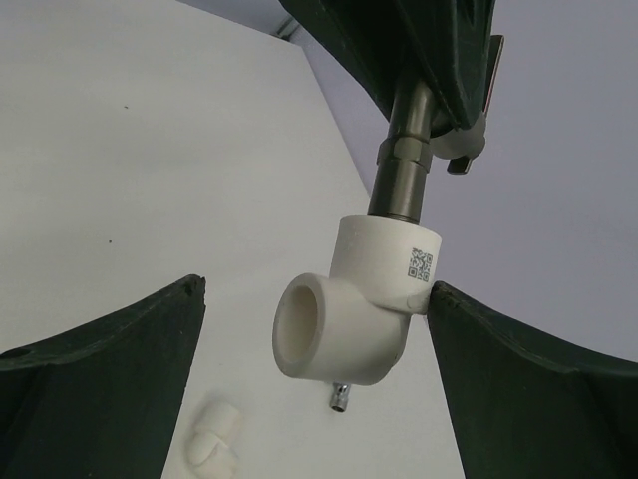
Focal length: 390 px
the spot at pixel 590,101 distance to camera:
0.545 m
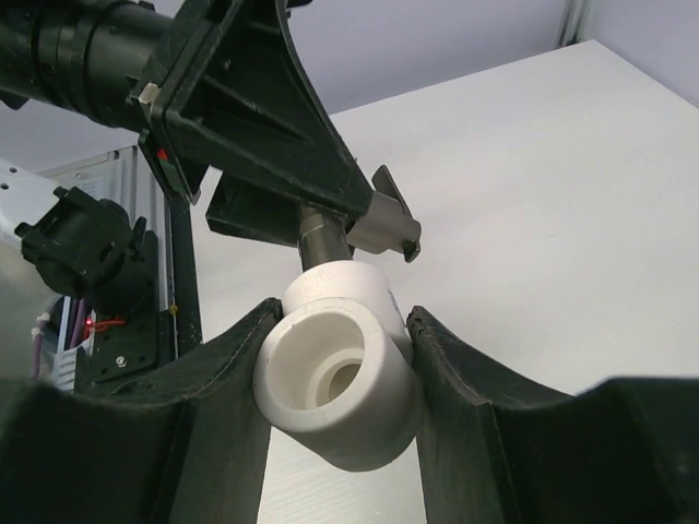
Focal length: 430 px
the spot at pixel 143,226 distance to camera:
0.534 m
